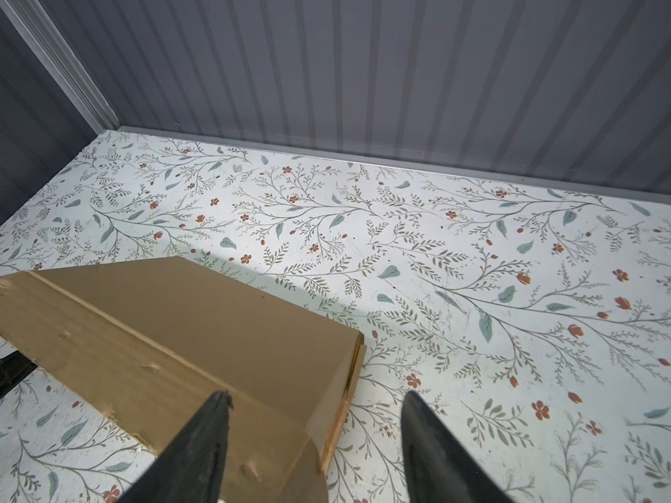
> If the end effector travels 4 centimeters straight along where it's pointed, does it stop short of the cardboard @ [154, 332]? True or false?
True
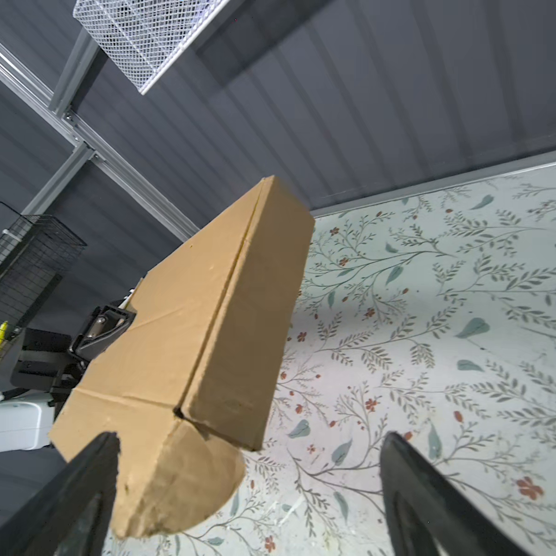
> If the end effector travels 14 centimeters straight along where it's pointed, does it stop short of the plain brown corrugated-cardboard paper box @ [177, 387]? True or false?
False
